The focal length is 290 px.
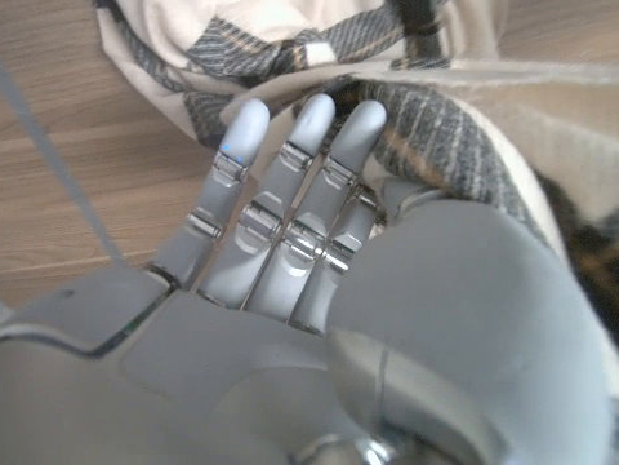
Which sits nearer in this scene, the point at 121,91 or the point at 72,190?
the point at 121,91

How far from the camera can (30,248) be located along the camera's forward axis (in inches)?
14.16

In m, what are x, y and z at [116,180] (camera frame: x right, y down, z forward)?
(-0.236, -0.059, 0.325)

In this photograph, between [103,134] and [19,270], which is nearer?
[103,134]

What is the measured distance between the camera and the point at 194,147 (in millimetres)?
322

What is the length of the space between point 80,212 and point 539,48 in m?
0.554

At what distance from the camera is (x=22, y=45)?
0.768 ft

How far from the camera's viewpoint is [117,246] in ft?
1.258

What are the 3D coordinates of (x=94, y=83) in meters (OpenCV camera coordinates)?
(-0.211, -0.135, 0.262)

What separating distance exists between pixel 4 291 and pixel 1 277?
0.033 metres

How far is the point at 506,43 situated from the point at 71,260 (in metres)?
0.593

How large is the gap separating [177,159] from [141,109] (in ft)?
0.198

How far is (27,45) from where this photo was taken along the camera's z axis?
0.235 metres

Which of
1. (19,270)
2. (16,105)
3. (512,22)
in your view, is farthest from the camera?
(19,270)

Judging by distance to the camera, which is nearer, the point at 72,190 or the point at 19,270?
the point at 72,190

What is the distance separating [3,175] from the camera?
0.294 meters

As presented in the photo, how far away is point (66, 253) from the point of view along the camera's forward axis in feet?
1.233

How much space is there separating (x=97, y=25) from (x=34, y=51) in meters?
0.066

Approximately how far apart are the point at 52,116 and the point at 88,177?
67 millimetres

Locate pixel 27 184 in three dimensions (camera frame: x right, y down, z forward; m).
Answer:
(-0.337, -0.054, 0.306)

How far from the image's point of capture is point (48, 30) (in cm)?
23.2

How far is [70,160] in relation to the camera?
0.987 ft

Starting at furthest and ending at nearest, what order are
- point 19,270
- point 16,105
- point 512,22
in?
point 19,270 > point 512,22 > point 16,105
